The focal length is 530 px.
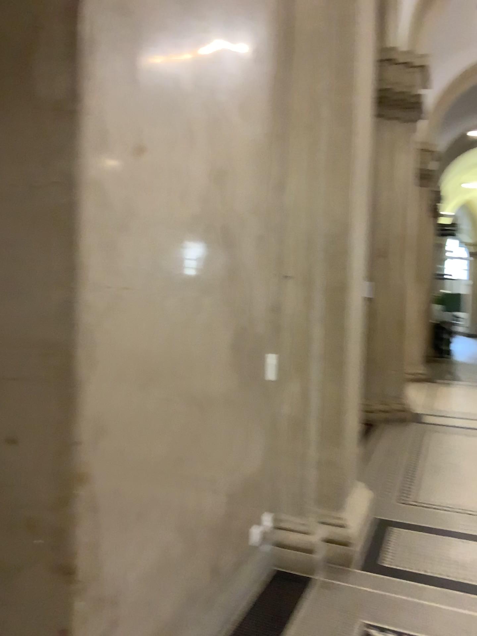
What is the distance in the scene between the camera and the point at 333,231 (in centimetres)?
313

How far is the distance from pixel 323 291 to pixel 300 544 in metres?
1.45

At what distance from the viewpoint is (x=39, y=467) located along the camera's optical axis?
57.6 inches

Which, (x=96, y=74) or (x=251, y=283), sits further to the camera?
(x=251, y=283)

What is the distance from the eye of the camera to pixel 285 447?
120 inches

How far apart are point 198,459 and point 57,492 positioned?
29.7 inches

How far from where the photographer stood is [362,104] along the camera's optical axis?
10.4ft

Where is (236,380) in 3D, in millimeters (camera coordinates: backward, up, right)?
(-2443, -293, -16)

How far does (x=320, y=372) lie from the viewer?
313 centimetres

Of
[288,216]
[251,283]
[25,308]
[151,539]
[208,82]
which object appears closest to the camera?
[25,308]

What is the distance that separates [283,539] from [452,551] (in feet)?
3.75

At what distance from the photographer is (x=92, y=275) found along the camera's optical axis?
4.80 feet

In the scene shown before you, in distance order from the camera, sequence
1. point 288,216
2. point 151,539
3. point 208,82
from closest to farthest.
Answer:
point 151,539 → point 208,82 → point 288,216

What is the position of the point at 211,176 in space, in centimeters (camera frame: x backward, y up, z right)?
(-212, 56, -11)

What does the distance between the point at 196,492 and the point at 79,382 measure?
888 mm

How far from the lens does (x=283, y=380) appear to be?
3.02m

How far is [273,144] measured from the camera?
2805 mm

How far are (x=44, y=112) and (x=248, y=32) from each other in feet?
4.46

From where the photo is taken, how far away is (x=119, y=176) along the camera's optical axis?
5.10ft

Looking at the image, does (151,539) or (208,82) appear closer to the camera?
(151,539)

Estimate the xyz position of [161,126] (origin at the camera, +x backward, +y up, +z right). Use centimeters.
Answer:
(-176, 63, -26)

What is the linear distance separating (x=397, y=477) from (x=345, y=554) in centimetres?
170

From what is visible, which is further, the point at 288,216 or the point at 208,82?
the point at 288,216
